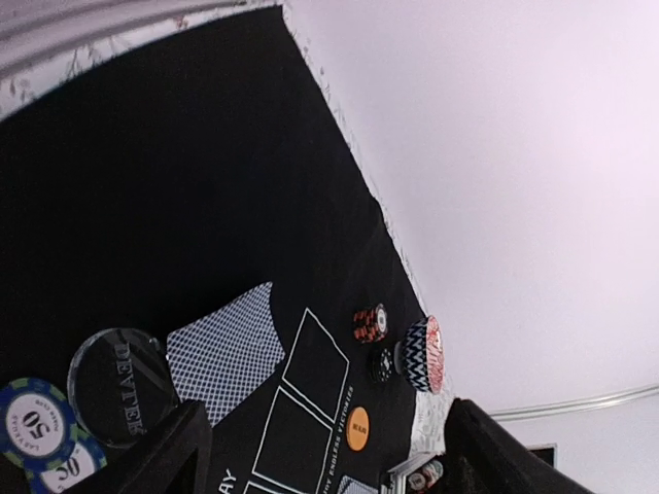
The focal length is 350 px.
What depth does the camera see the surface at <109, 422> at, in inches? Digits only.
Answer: 5.1
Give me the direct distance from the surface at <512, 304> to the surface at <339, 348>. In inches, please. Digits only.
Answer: 18.2
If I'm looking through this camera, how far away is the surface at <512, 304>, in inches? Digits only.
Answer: 24.8
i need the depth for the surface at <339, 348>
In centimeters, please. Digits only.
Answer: 34.1
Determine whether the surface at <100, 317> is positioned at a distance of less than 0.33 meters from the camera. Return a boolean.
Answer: True
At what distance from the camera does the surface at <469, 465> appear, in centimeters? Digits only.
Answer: 6.7
